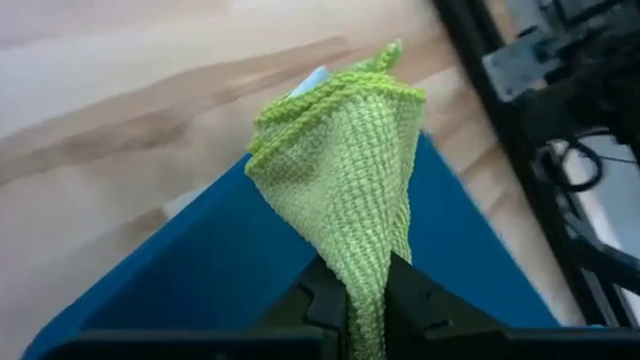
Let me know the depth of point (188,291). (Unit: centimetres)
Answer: 16.8 centimetres.
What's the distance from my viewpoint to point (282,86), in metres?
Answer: 0.232 metres.
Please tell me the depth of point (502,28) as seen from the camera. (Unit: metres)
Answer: Point (502,28) sits about 0.424 metres away.
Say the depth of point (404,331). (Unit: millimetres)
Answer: I'd say 63 millimetres.
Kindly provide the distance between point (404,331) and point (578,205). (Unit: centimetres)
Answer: Close to 42.2 centimetres.
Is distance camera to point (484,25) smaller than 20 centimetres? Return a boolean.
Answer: False
